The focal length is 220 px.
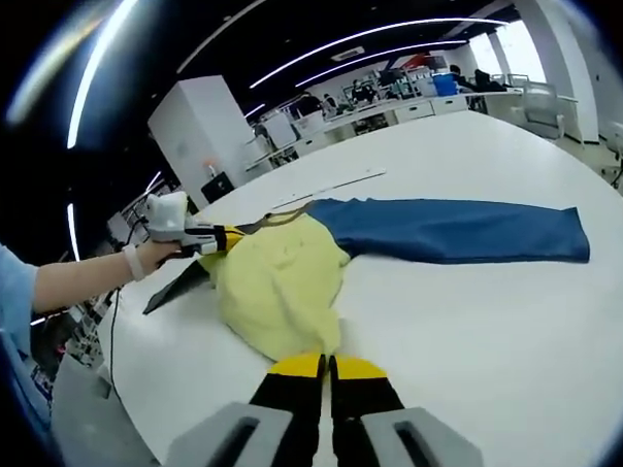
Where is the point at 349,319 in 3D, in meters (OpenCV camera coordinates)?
(0.033, 0.074, 0.178)

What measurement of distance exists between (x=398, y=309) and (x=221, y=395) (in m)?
0.190

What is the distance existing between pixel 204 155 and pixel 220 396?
9.977 ft

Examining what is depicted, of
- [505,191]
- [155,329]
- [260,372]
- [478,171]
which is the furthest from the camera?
[155,329]

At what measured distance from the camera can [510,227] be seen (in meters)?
0.156

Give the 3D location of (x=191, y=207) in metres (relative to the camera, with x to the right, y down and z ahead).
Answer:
(-2.030, -0.468, 3.277)

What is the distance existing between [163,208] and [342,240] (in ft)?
0.921

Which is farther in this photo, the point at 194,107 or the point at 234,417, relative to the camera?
the point at 194,107

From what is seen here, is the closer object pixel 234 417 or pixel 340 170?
pixel 234 417

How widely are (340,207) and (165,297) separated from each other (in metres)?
0.474

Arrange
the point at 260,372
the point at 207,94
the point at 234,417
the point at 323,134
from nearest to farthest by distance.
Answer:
1. the point at 234,417
2. the point at 260,372
3. the point at 323,134
4. the point at 207,94

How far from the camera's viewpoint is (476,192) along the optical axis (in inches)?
9.09

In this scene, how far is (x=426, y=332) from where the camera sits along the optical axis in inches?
5.18

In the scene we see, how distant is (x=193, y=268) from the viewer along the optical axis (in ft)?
1.544

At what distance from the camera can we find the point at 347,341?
160 millimetres

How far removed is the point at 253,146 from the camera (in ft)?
8.269

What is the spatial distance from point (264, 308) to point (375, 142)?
0.675 meters

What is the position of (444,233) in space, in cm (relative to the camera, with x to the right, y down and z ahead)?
(13.8, -0.2, 19.9)

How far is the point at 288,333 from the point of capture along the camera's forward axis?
164mm

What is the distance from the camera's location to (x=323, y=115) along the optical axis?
2.449 meters

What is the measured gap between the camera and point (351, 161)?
596 millimetres

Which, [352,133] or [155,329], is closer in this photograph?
[155,329]

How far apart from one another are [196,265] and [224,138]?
2746 millimetres
